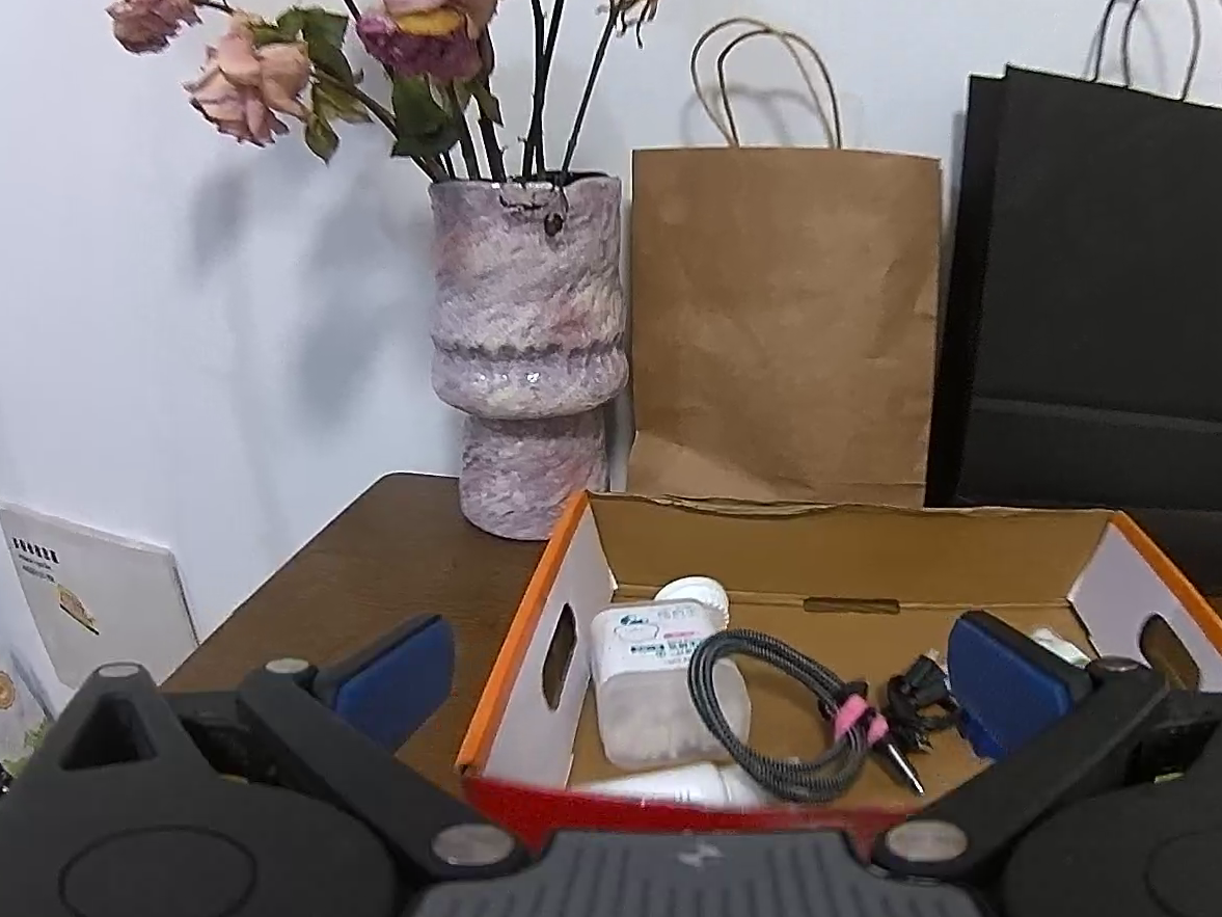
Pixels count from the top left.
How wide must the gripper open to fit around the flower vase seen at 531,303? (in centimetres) 13 centimetres.
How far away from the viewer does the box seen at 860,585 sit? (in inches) 18 inches.
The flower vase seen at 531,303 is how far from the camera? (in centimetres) 45 centimetres.
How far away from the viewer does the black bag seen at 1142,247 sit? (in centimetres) 41 centimetres.
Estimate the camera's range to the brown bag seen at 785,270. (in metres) 0.49 metres.
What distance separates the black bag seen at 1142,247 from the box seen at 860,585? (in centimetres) 27 centimetres.
